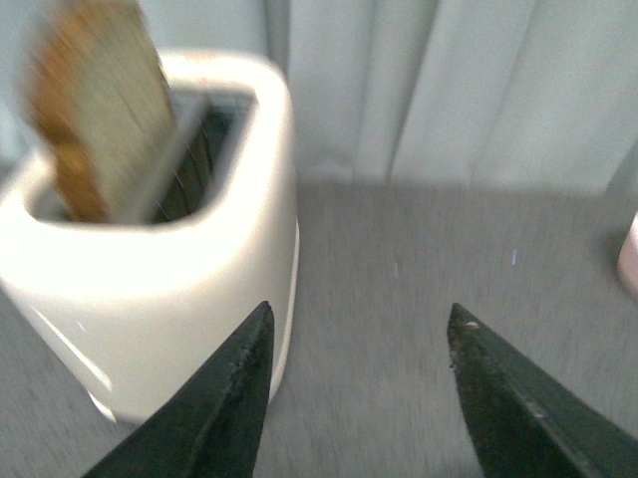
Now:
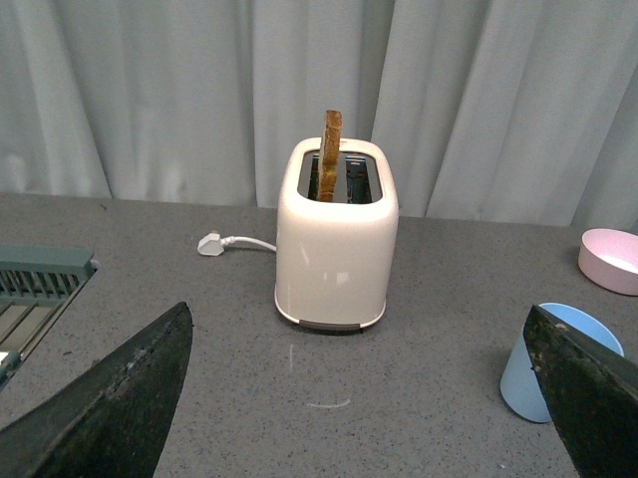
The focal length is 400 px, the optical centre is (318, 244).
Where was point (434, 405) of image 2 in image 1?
out of view
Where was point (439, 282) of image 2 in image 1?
[391, 304]
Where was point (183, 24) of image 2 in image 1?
out of view
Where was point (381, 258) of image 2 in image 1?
hidden
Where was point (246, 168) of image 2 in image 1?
hidden
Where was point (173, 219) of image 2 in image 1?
hidden
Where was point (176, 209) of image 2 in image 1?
hidden
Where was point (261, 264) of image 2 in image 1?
hidden
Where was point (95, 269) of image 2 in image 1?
out of view
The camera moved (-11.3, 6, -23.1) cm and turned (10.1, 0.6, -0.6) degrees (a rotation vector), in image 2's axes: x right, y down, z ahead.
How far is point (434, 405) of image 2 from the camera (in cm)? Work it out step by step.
In image 1: out of view, so can't triangulate
Depth by eye ~ 40.1 cm
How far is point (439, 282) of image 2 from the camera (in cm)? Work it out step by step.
In image 1: (391, 304)
Lens distortion: small
With the camera's turn undone = (391, 304) rotated by (-10.1, -0.6, 0.6) degrees = (389, 379)
Parallax in y = 379 - 282 = 97 px
Pixels from centre = 379 - 244 = 135 px
Depth = (focal length * move down - pixels from centre * move ahead) / parallax = (400 * 6 - 135 * (-23.1)) / 97 = (2400 - (-3118.5)) / 97 = 5518.5 / 97 = 56.9 cm
